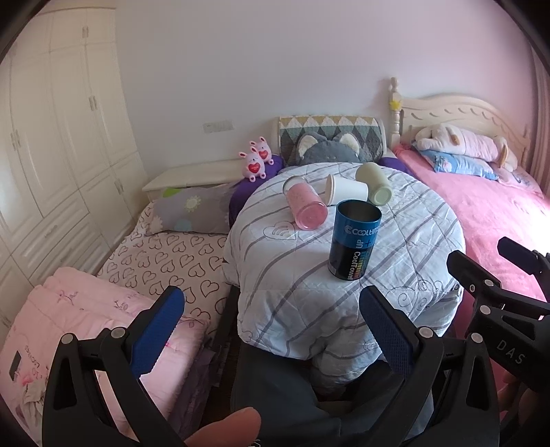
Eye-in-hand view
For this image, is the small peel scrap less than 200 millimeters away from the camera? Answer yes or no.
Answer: Small peel scrap not found.
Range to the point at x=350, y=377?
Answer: 339 millimeters.
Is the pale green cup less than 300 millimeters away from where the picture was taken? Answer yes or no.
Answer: No.
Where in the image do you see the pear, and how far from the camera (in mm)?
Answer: Can't see any pear.
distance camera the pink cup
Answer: 392 millimeters.
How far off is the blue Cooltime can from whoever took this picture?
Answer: 263 millimeters.
